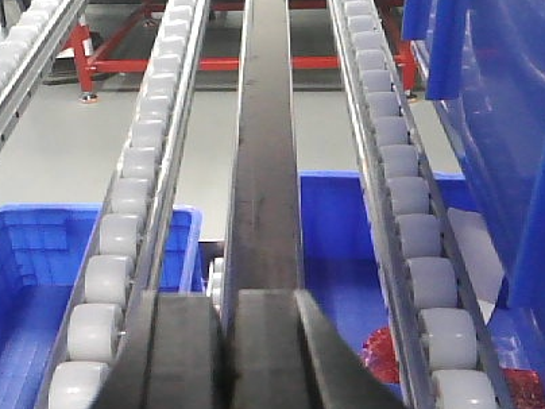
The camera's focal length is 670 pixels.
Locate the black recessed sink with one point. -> Not in the image.
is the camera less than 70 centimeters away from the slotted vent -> Not in view.
